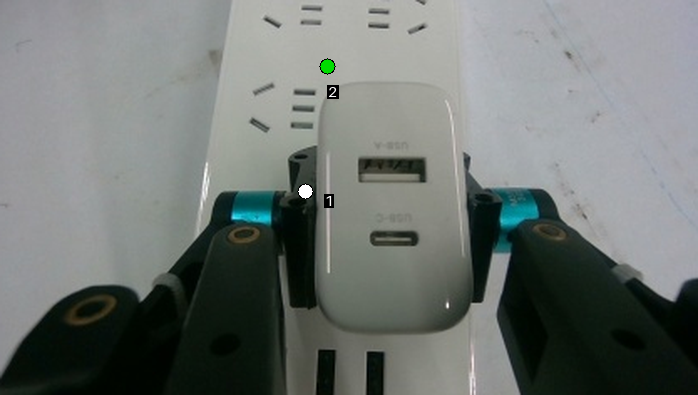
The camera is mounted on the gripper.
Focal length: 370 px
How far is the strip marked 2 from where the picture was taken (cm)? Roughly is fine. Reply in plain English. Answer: The distance between the lens and the strip marked 2 is 13 cm.
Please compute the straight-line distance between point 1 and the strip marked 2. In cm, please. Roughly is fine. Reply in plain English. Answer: Going straight from point 1 to the strip marked 2 covers 6 cm.
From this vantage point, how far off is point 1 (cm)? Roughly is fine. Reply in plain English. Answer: Point 1 appears at a camera distance of 9 cm.
